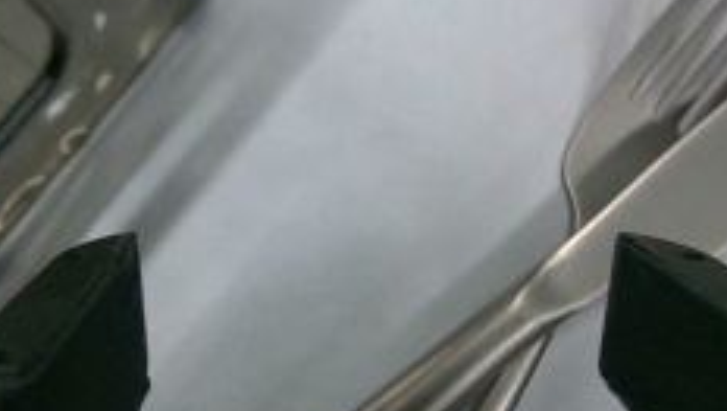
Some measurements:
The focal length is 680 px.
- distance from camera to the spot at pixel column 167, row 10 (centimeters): 13
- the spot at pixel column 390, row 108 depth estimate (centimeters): 14
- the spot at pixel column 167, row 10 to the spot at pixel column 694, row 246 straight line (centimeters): 11
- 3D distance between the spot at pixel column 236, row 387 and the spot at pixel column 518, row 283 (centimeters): 6
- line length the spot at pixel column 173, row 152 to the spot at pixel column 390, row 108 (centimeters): 5
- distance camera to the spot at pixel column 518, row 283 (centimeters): 14
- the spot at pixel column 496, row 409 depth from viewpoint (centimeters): 14
